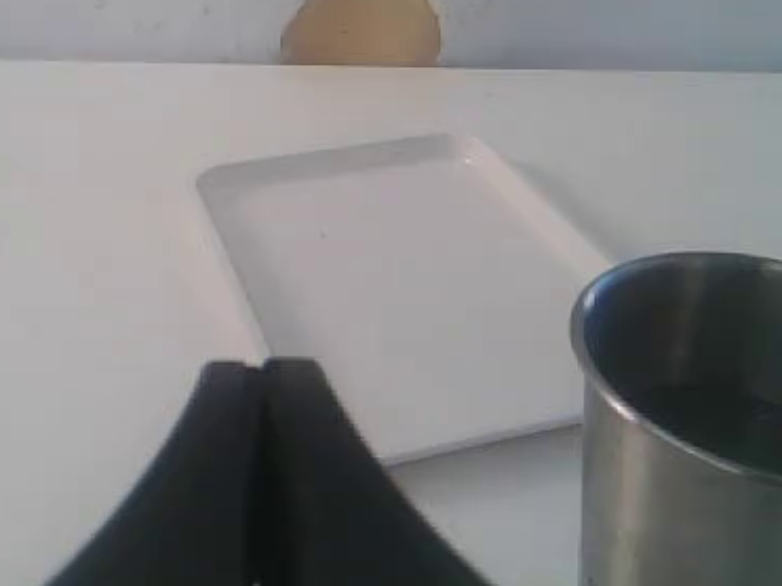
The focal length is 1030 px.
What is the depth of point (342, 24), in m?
0.763
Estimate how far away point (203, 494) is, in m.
0.086
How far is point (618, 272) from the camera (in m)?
0.270
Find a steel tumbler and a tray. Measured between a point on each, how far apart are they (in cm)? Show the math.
Steel tumbler: pixel (743, 473), depth ≈ 21.6 cm
Tray: pixel (405, 283), depth ≈ 51.2 cm
Difference across the image ≈ 2.3 cm
Depth difference = 51.2 − 21.6 = 29.6 cm
Straight-line distance = √(difference across the image² + depth difference²) = √(2.3² + 29.6²) = 29.7 cm
